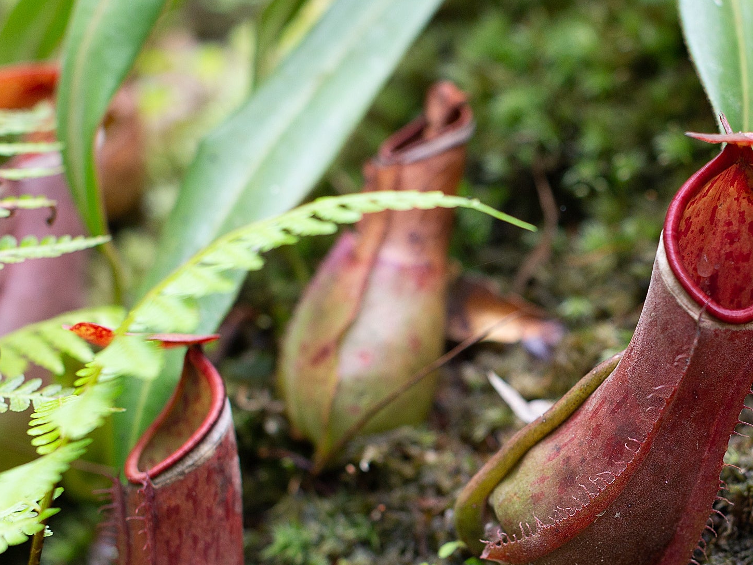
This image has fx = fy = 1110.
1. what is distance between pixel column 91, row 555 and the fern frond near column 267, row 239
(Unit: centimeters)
About 11.7 centimeters.
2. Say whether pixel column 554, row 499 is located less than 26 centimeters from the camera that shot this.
Yes
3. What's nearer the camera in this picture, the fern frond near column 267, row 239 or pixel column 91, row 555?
The fern frond near column 267, row 239 is the nearer one.
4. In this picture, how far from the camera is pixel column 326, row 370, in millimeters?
231 millimeters or so.
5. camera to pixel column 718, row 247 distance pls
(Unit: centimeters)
About 17.9 centimeters.
